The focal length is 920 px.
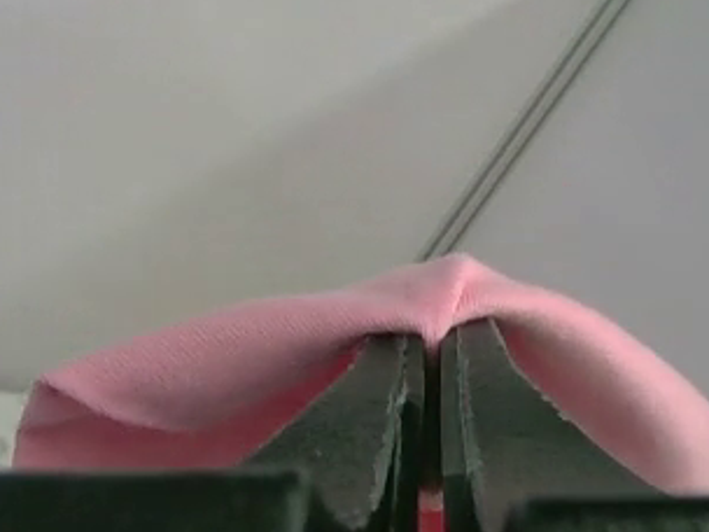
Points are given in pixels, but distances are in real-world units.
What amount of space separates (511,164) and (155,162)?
507mm

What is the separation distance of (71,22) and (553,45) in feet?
2.053

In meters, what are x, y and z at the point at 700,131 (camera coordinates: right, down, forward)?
(0.430, -0.166, 1.090)

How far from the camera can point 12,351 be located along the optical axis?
1084mm

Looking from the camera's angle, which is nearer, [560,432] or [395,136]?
[560,432]

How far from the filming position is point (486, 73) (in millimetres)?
1162

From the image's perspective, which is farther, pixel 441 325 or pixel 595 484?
pixel 441 325

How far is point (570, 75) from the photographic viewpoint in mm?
1219

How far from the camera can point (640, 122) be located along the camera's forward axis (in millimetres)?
1145

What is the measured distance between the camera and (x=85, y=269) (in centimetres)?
105.8

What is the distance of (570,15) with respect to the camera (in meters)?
1.169

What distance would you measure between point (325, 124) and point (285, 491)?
1.066 meters

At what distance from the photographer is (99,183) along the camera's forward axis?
3.255 ft

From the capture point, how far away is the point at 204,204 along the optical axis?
3.543ft

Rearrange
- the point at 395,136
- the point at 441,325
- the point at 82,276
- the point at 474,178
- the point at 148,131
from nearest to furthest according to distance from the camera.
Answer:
the point at 441,325 → the point at 148,131 → the point at 82,276 → the point at 395,136 → the point at 474,178

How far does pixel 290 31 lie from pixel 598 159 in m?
0.451

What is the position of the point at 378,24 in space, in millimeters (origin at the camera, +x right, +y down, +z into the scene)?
(29, -277, 1032)

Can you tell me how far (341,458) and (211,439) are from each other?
75mm

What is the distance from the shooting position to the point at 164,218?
41.90 inches

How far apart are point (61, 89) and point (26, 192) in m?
0.120

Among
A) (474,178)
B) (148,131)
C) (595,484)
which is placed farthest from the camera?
(474,178)

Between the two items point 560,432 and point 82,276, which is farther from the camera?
point 82,276

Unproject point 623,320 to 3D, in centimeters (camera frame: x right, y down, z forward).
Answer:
(33.2, 6.7, 110.8)
